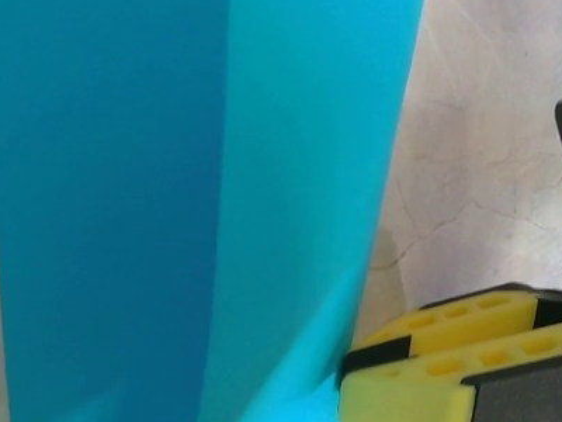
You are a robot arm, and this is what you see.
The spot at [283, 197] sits 0.133 m from the camera.
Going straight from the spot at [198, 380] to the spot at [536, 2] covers 0.186 m.
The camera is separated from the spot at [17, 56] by 0.089 m.
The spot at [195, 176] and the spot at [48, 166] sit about 0.029 m from each other.
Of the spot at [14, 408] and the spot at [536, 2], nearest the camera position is the spot at [14, 408].
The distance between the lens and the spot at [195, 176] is 0.115 m.
